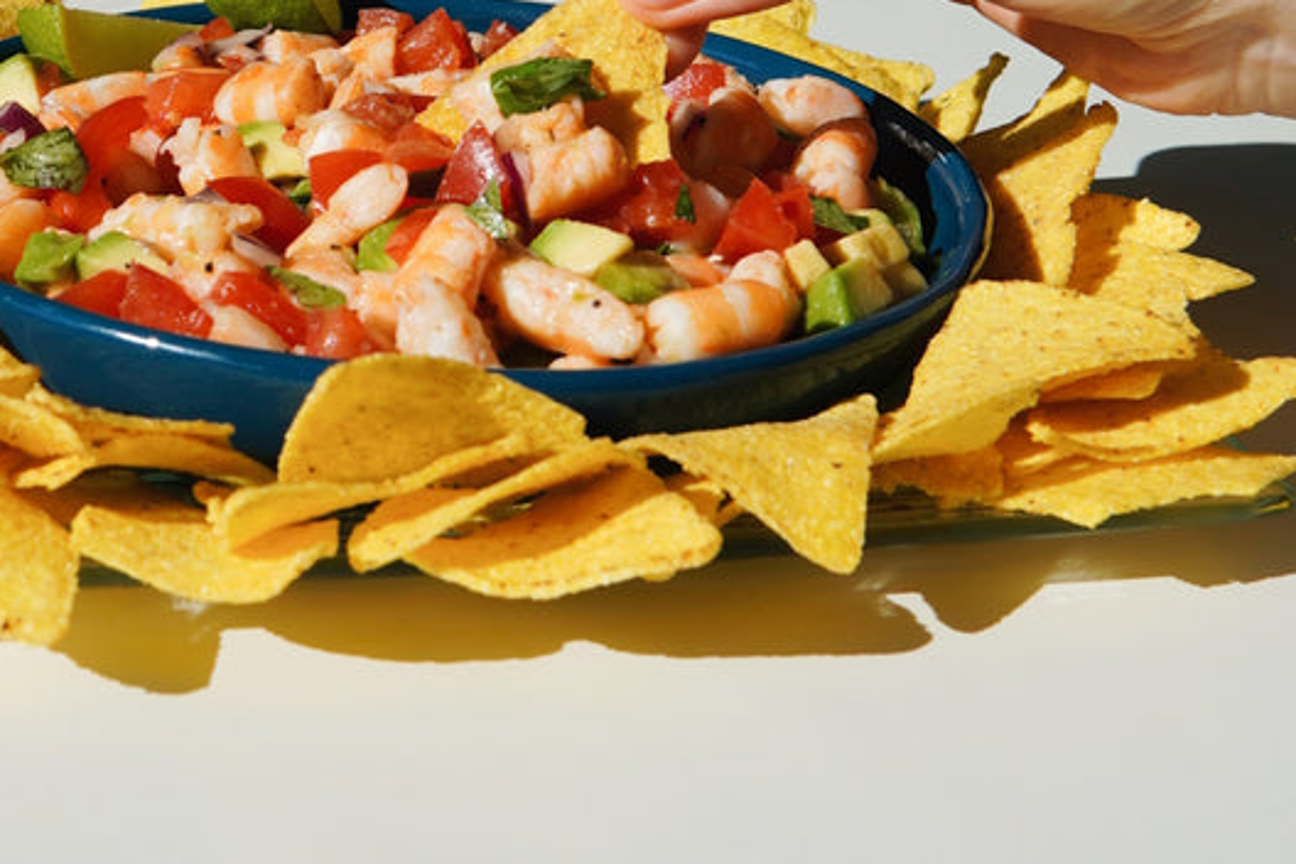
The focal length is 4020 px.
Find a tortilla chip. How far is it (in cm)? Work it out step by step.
Pixel: (1012, 362)
Opposite edges: (879, 428), (1145, 312)
Apparent size = √((1145 - 879)² + (428 - 312)²) = 290 px
Actual size ≈ 5.7 cm
Depth = focal length · actual size / apparent size = 4020 · 5.7 / 290 = 79.0 cm
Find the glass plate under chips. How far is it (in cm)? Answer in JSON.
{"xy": [749, 533], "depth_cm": 78.3}
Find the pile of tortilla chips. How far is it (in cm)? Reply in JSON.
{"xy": [376, 428], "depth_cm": 74.5}
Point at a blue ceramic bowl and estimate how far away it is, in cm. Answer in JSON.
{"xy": [281, 376], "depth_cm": 75.8}
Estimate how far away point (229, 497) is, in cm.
75.0
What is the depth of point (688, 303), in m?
0.79
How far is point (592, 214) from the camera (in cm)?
83.9
